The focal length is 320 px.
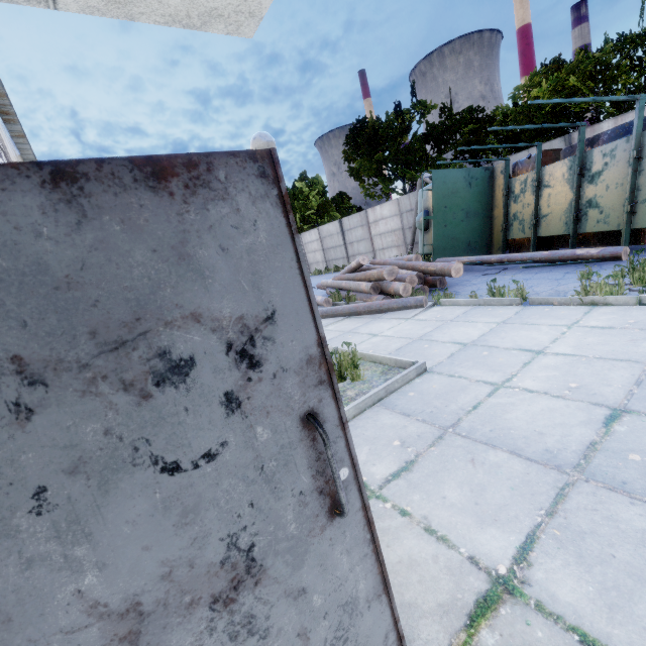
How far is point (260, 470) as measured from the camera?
1.05 meters

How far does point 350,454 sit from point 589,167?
10.5 m

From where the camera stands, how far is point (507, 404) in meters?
3.25

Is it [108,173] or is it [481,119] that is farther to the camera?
[481,119]

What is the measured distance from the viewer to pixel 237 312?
3.24 ft

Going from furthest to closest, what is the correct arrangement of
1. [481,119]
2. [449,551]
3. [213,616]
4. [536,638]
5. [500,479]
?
[481,119] → [500,479] → [449,551] → [536,638] → [213,616]

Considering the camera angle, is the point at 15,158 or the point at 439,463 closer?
the point at 439,463

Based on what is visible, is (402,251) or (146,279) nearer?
(146,279)

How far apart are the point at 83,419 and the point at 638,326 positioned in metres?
5.70

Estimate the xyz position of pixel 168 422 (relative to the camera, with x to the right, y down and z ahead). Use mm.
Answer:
(-427, 274, 891)

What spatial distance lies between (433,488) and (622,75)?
1781 centimetres

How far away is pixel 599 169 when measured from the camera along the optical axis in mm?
7895

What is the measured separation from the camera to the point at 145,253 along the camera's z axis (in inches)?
33.2

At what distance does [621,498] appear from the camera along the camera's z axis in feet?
6.62

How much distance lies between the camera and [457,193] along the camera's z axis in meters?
11.9

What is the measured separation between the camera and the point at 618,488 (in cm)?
209

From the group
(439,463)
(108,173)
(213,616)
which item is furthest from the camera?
(439,463)

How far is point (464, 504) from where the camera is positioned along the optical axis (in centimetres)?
226

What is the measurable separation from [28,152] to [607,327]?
17657mm

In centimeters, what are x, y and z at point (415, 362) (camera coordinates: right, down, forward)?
(128, 55, 447)

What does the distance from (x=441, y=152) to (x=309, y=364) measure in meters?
22.6

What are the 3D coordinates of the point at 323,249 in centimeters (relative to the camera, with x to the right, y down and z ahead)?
(4, -611, 2697)

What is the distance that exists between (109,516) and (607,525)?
254cm
